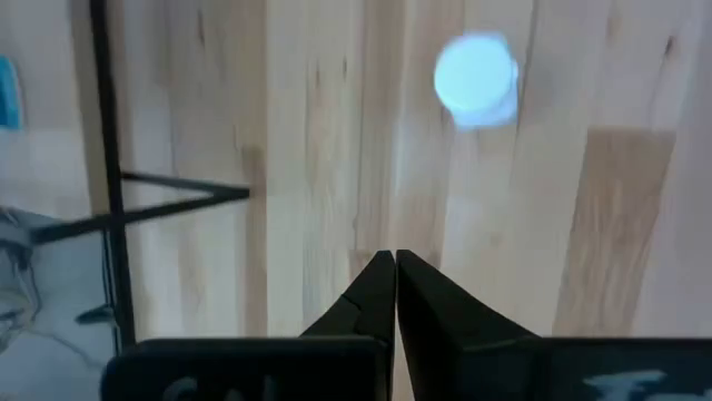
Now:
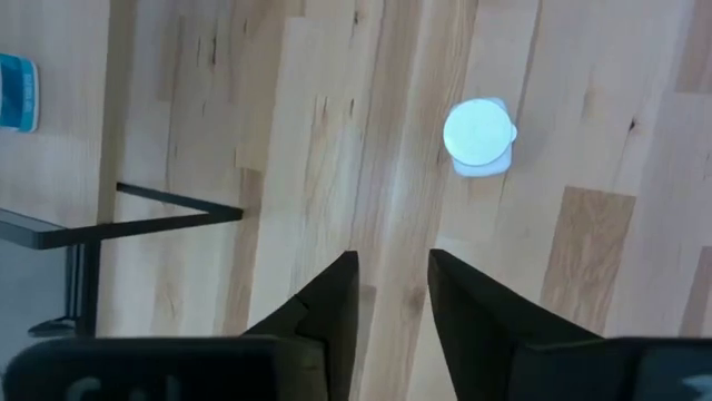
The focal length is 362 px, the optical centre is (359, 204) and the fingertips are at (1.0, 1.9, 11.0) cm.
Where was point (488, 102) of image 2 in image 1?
[482, 35]
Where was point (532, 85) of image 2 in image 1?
[544, 12]
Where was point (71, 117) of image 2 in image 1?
[56, 111]
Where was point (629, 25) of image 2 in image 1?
out of view
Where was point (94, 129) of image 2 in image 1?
[74, 122]
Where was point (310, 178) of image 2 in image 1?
[311, 150]
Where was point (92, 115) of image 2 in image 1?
[70, 105]
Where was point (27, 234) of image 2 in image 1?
[21, 230]
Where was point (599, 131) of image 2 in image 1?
[627, 59]
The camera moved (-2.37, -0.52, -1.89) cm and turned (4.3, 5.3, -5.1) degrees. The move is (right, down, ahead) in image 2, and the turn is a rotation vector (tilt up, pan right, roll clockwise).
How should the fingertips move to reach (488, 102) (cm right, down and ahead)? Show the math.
Same point in image 1: (482, 35)
Lens distortion: small
With the camera's turn undone = (482, 35) rotated by (-4.3, -5.3, 5.1) degrees = (455, 80)
Parallax in x = 455 − 488 = -33 px
Pixels from centre = 455 − 359 = 96 px
Depth = (focal length × move right − pixels from centre × move ahead) / parallax = (362 × (-2.37) − 96 × (-1.89)) / (-33) = (-857.94 − (-181.44)) / (-33) = -676.5 / (-33) = 20.5 cm
Right of the camera = (x − centre x) × depth / focal length = (488 − 359) × 20.5 / 362 = 7.3 cm
Down from the camera = (y − centre y) × depth / focal length = (102 − 204) × 20.5 / 362 = -5.8 cm
Offset = (right, down, depth) − fingertips = (7.3, -5.8, 20.5) − (1.0, 1.9, 11.0) = (6.3, -7.7, 9.5) cm
Between the fingers? no
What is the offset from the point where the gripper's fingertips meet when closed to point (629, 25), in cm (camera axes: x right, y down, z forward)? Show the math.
Same point in image 1: out of view, so can't triangulate
Depth by eye ≈ 24.9 cm
Right of the camera ≈ 18.8 cm
Down from the camera ≈ -12.5 cm
Offset = (right, down, depth) − fingertips = (18.8, -12.5, 24.9) − (1.0, 1.9, 11.0) = (17.8, -14.4, 13.9) cm
Between the fingers? no
